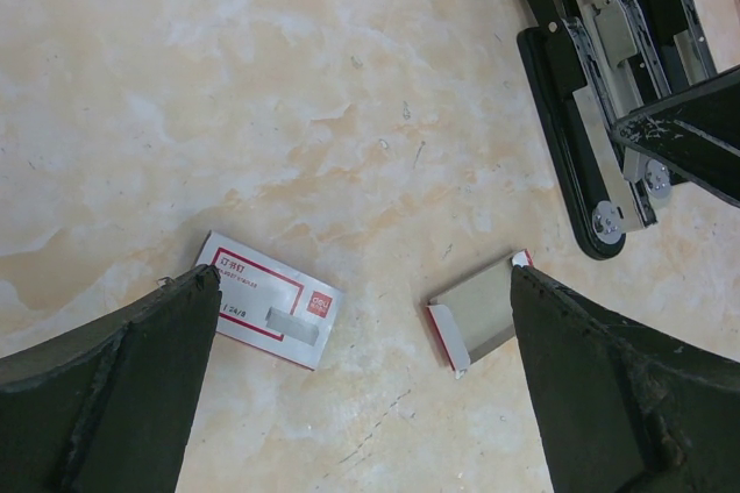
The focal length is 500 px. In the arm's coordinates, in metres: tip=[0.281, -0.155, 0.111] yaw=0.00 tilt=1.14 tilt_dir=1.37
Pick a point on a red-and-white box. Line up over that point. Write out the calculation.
Red-and-white box: pixel (278, 309)
Where the gripper would land: (289, 297)
Gap right in the image ≈ -0.005 m
Gap up in the image ≈ -0.006 m
Image right, in the arm's axes = (cos(yaw), sin(yaw)) = (cos(0.00), sin(0.00)) = (1.000, 0.000)
Image up, in the arm's axes = (-sin(yaw), cos(yaw)) = (0.000, 1.000)
Move = gap right × image right + gap up × image up = -0.005 × (1.000, 0.000) + (-0.006) × (0.000, 1.000) = (-0.005, -0.006) m
New position = tip + move = (0.281, -0.155) + (-0.005, -0.006) = (0.276, -0.161) m
Length of the move = √((-0.005)² + (-0.006)²) = 0.008 m
Lined up to begin with (within 0.02 m)? 0.008 < 0.02, so yes
